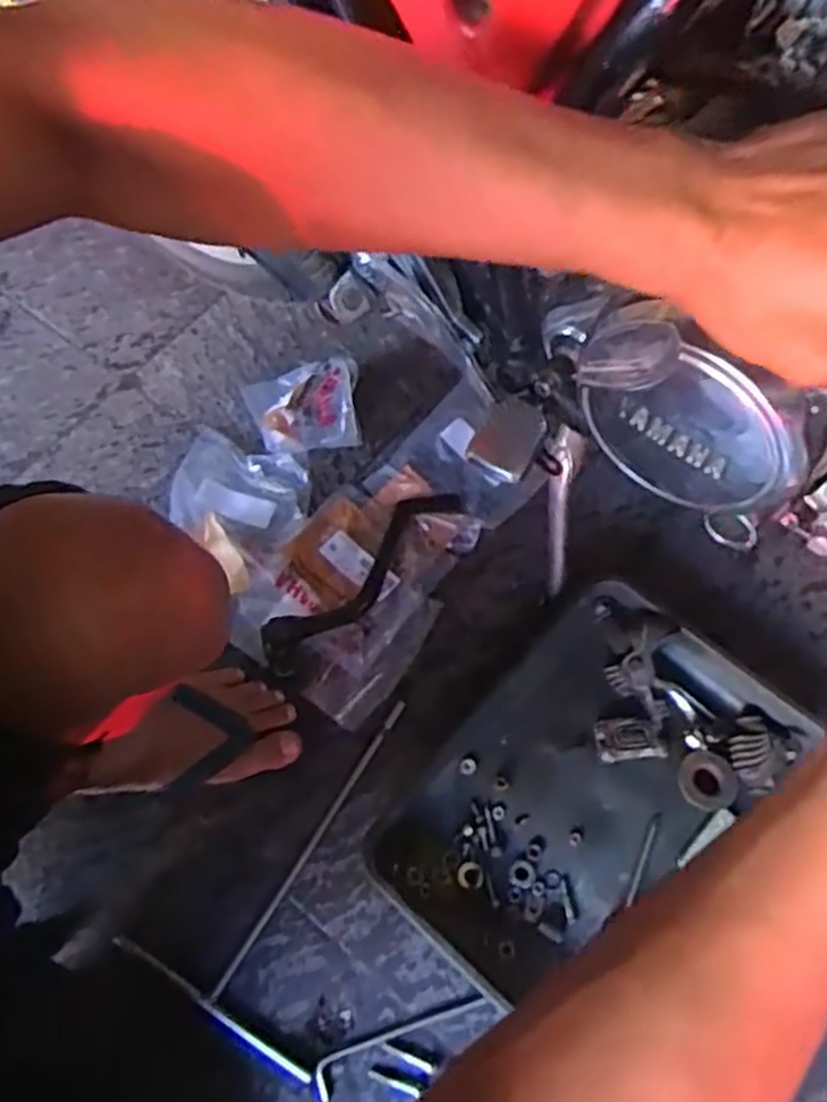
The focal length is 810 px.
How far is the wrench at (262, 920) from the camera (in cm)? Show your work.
Opposite edges: (116, 946), (405, 704)
Real size across the view ≈ 32.7 cm
Size in the image = sqrt((405 - 116)^2 + (946 - 704)^2) = 377 px
Depth = focal length * real size / size in the image = 810 * 32.7 / 377 = 70.3 cm
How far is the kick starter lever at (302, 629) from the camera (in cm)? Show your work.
Opposite edges: (266, 665), (454, 494)
Real size across the view ≈ 25.1 cm
Size in the image = sqrt((454 - 266)^2 + (665 - 494)^2) = 254 px
Depth = focal length * real size / size in the image = 810 * 25.1 / 254 = 80.0 cm
